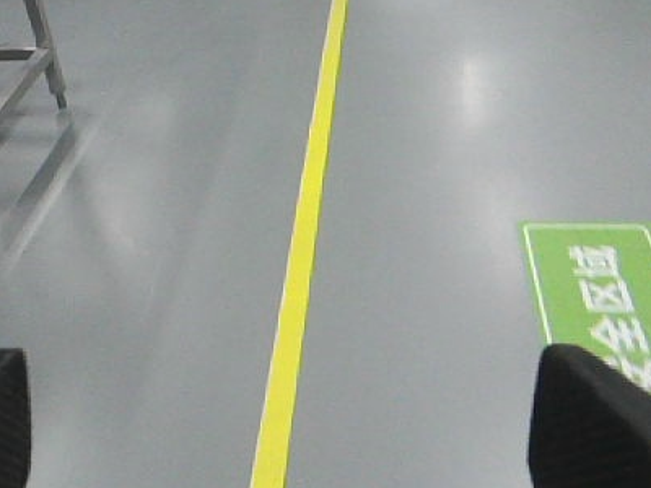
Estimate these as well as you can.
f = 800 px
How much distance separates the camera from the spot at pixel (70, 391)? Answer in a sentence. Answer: In camera coordinates, the spot at pixel (70, 391) has a depth of 154.2 cm.
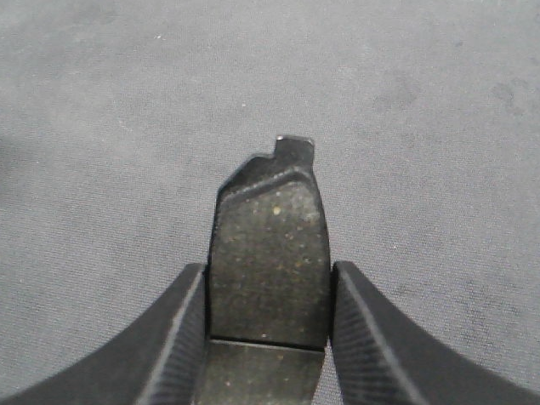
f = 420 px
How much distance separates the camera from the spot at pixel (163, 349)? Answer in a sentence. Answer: In camera coordinates, the spot at pixel (163, 349) has a depth of 7.8 cm.
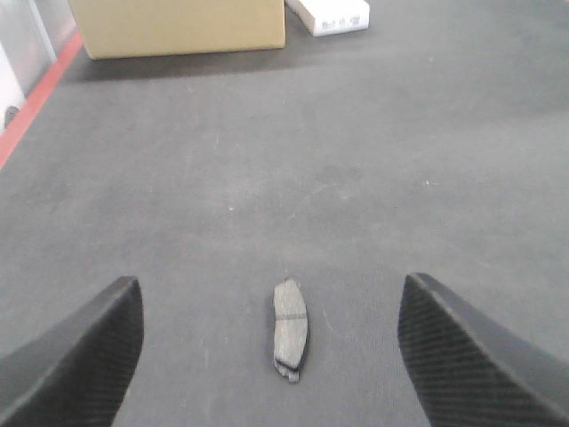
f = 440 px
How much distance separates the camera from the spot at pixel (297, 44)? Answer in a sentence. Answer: In camera coordinates, the spot at pixel (297, 44) has a depth of 103.9 cm.
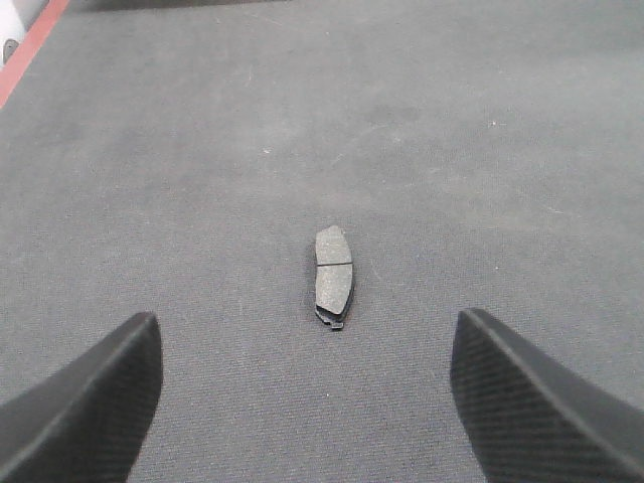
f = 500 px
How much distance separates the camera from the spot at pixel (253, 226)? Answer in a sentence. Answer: In camera coordinates, the spot at pixel (253, 226) has a depth of 50.7 cm.
